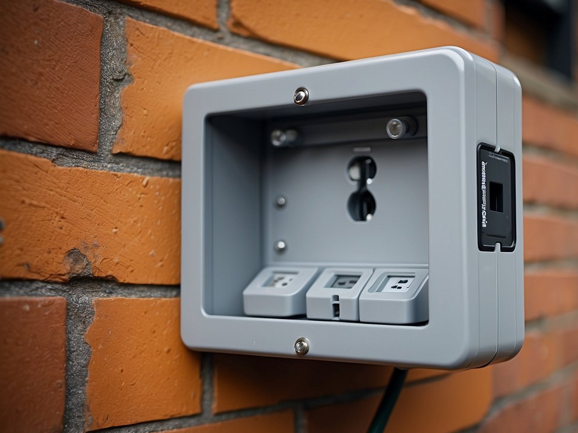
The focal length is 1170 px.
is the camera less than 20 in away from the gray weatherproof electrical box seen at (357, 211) nope
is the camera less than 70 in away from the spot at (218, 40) yep
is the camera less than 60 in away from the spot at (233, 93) yep
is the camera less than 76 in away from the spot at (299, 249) yep
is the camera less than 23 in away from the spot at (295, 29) nope
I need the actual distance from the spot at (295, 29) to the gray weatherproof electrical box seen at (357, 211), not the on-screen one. 7.2 in
